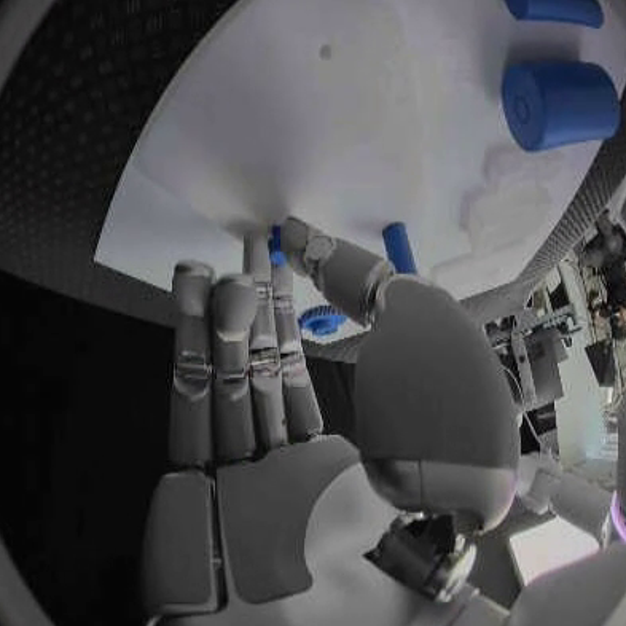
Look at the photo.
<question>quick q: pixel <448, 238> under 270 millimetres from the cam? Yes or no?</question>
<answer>Yes</answer>
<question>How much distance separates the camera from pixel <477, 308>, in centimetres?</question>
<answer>Somewhere near 39.6 centimetres.</answer>
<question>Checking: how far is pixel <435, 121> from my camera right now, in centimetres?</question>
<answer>Approximately 7.6 centimetres.</answer>
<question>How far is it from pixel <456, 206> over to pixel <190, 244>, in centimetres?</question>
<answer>Roughly 19.0 centimetres in a straight line.</answer>
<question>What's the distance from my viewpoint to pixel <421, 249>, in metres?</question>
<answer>Pixel <421, 249> sits about 0.172 metres away.</answer>
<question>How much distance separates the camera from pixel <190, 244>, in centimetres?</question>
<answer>Approximately 13.4 centimetres.</answer>
